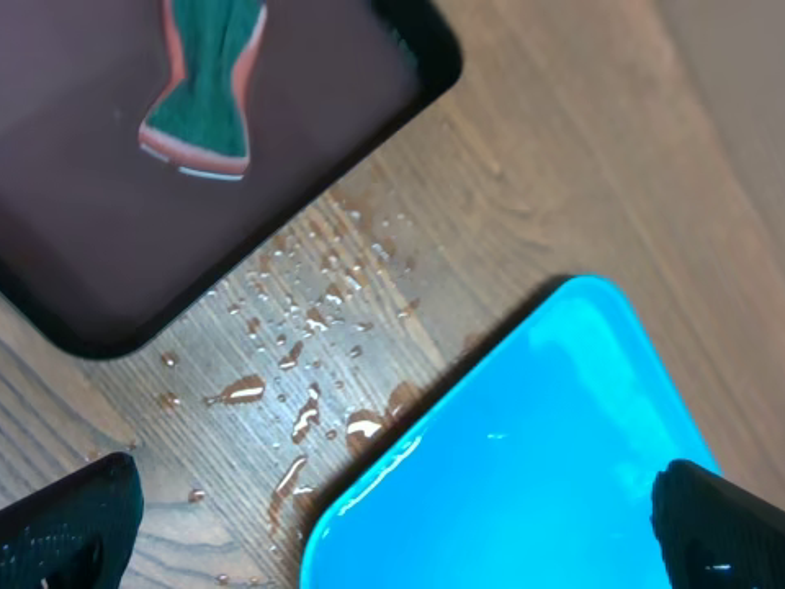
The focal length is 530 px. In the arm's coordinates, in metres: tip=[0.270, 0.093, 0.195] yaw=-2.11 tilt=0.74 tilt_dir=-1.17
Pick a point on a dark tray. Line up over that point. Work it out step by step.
Dark tray: at (22, 80)
Going straight down, the gripper lands at: (208, 402)
Gap right in the picture ≈ -0.093 m
Gap up in the picture ≈ 0.151 m
Picture right, in the arm's axes = (cos(yaw), sin(yaw)) = (cos(-2.11), sin(-2.11)) = (-0.513, -0.858)
Picture up, in the arm's axes = (-sin(yaw), cos(yaw)) = (0.858, -0.513)
Move = gap right × picture right + gap up × picture up = -0.093 × (-0.513, -0.858) + 0.151 × (0.858, -0.513) = (0.177, 0.002) m
New position = tip + move = (0.270, 0.093) + (0.177, 0.002) = (0.447, 0.095) m
Distance to move = √(0.177² + 0.002²) = 0.177 m
Lined up to begin with (within 0.02 m)? 0.177 ≥ 0.02, so no
